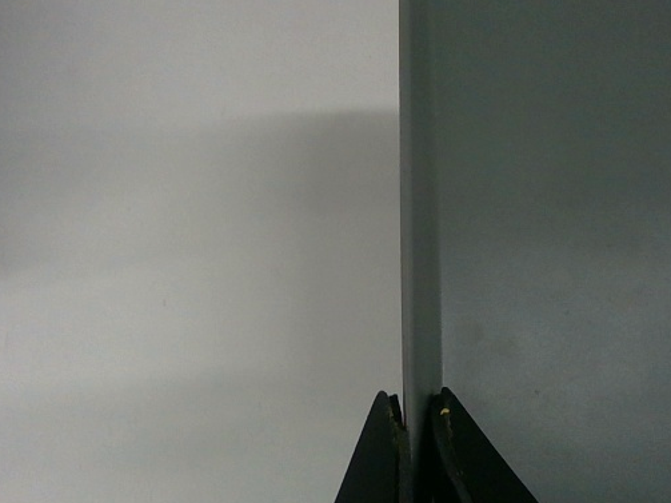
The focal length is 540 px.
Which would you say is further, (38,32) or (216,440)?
(38,32)

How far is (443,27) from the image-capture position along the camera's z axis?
13.6 centimetres

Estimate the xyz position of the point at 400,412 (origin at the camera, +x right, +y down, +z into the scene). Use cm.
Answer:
(1.1, 2.7, 9.0)

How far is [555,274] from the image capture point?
0.113 meters

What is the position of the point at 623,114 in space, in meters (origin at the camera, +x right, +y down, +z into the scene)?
(0.067, -0.032, 0.125)

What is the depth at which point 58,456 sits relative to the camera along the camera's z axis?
22.3cm

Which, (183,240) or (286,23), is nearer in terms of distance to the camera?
(183,240)

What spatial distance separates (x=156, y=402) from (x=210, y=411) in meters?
0.023

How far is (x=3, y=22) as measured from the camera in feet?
1.061

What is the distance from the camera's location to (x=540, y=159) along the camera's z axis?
121 mm

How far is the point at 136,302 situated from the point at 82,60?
0.487 feet

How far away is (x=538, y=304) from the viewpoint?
4.34 inches

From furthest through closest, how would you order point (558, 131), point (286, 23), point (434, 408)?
point (286, 23), point (558, 131), point (434, 408)

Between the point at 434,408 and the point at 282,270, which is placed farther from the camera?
the point at 282,270

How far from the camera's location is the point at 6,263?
26.0 centimetres

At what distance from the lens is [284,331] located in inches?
9.58

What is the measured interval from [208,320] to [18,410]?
8.6 cm

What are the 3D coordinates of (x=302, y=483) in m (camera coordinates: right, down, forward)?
(-0.013, 0.093, 0.213)

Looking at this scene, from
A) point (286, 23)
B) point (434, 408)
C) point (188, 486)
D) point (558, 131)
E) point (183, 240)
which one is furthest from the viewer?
point (286, 23)

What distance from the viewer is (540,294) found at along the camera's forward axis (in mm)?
111

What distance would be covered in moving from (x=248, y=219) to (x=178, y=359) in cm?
7.5

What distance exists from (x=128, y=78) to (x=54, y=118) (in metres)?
0.044

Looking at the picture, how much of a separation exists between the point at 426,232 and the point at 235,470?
0.148 metres
